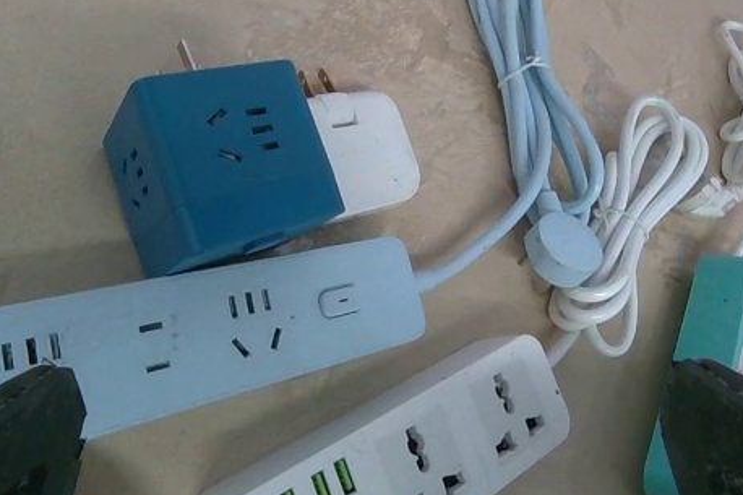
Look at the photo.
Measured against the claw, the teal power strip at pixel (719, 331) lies right.
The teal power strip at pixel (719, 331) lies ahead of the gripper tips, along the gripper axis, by 21.0 cm.
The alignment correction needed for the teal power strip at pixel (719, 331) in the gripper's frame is 19.6 cm to the right and 15.8 cm down.
